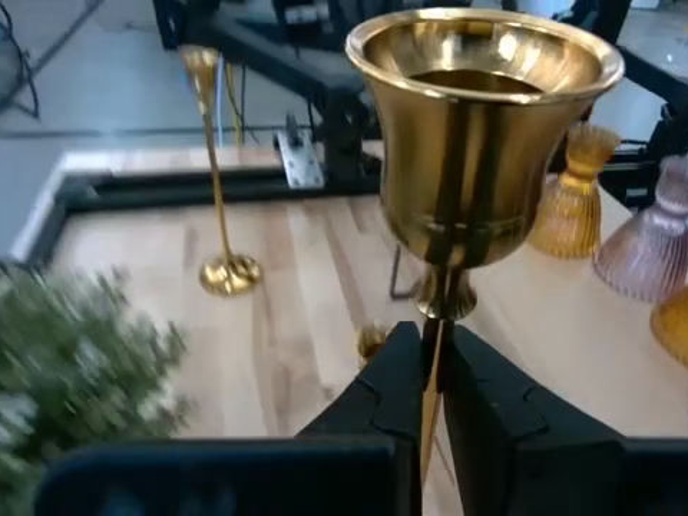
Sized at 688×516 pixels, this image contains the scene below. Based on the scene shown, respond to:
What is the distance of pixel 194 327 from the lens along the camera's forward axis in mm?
486

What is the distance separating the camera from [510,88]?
0.090 meters

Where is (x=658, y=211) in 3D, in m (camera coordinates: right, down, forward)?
(0.225, -0.033, 0.309)

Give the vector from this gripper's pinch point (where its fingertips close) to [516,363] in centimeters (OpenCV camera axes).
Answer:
(8.3, 4.3, 16.1)

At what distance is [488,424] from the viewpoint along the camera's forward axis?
66 millimetres

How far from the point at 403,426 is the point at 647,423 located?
0.246 m

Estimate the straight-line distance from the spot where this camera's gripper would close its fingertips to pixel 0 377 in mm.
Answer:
181

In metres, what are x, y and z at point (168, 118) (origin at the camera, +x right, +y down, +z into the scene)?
(-1.074, -0.864, 2.983)

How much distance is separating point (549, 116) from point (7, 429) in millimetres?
223

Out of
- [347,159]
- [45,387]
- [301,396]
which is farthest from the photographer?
[347,159]

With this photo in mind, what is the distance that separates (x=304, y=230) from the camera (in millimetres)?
629

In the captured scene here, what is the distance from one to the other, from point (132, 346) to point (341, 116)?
44.9 centimetres

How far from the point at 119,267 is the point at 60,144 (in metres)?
2.506

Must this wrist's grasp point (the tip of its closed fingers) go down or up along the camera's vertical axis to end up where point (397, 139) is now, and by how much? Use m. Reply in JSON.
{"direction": "up", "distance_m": 0.040}

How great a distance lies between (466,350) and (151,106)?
340.7cm

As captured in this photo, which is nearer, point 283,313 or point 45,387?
point 45,387

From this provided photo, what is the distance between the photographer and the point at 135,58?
3.798 meters

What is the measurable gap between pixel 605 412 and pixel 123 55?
4.389 meters

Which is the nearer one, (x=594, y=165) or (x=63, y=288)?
(x=63, y=288)

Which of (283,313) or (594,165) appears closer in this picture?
(594,165)

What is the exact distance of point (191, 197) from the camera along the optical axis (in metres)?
0.661

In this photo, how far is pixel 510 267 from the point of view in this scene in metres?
0.342

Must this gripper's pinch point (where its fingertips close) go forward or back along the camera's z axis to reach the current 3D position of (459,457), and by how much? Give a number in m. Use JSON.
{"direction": "back", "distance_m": 0.024}

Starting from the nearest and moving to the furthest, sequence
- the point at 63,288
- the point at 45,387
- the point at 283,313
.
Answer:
the point at 45,387
the point at 63,288
the point at 283,313

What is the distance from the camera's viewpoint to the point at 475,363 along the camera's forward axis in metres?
0.081

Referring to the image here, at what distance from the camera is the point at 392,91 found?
70 millimetres

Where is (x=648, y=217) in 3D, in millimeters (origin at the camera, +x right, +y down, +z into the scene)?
(222, -30, 316)
